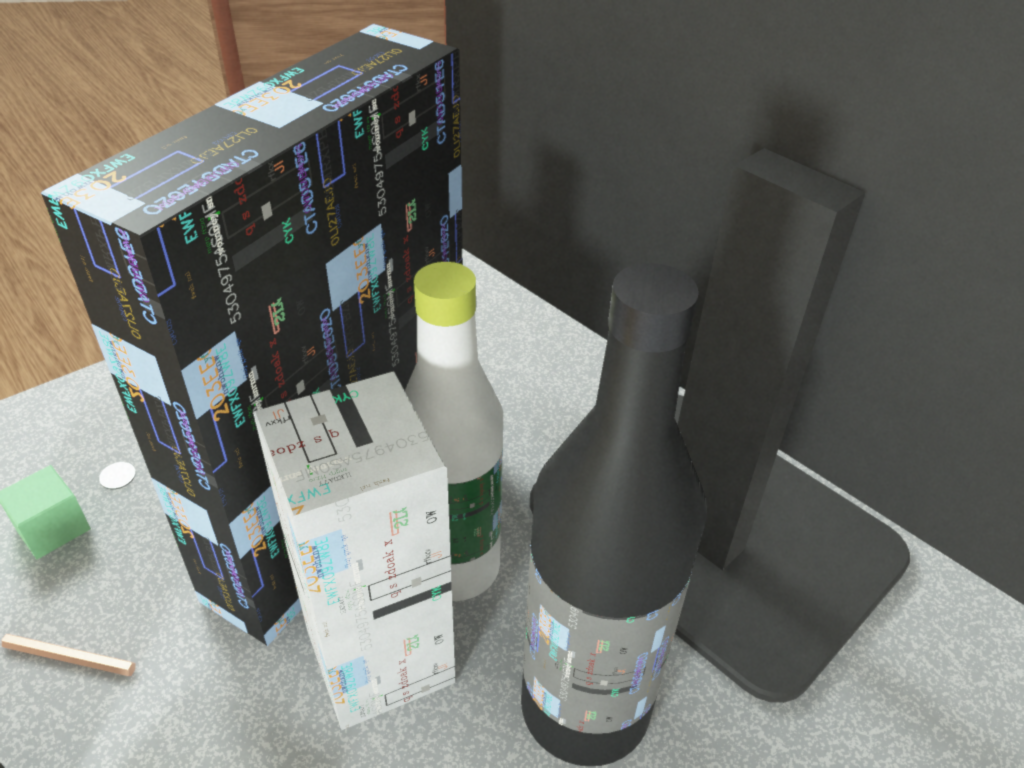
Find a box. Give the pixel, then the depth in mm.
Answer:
(365, 541), 401 mm

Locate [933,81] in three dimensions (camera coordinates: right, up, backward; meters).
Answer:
(0.171, 0.123, -0.360)

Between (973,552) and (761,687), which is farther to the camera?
(761,687)

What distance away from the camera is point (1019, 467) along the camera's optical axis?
1.359 ft

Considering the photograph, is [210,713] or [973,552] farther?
[210,713]

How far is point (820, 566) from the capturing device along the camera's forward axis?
57.9 cm

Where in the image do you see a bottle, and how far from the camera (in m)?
[460, 421], 0.464 m

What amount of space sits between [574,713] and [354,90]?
330 mm

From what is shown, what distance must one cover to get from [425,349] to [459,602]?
197 mm

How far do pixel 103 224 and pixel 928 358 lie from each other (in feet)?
1.212

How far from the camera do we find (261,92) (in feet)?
1.401

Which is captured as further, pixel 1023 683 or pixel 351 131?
pixel 1023 683

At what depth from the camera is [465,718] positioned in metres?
0.508

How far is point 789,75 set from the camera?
15.96 inches

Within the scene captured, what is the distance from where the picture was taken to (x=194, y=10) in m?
3.411

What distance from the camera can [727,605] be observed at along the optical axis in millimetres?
556

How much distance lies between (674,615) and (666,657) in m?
0.046

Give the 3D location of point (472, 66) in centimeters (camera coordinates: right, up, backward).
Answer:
(-2.5, 20.1, -56.1)

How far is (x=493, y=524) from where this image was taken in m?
0.533
